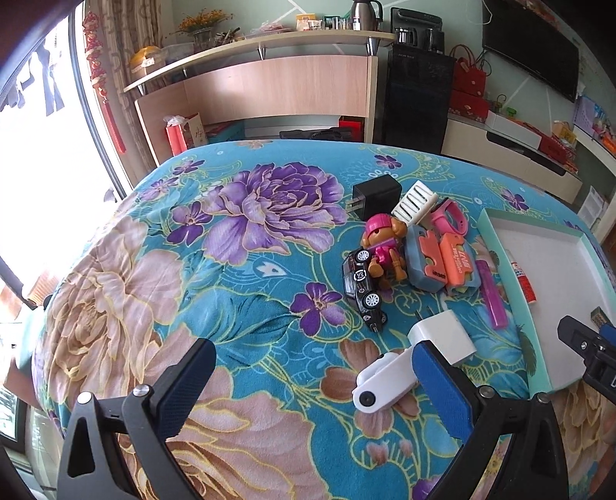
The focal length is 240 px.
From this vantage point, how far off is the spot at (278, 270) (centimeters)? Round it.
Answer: 22 centimeters
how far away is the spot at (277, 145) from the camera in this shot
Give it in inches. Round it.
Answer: 16 inches
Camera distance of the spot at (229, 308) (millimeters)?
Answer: 196 millimeters
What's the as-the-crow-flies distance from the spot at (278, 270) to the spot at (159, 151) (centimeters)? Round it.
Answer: 142 centimeters
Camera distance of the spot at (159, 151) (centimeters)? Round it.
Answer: 106 centimeters
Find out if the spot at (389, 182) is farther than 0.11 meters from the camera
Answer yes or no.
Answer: yes
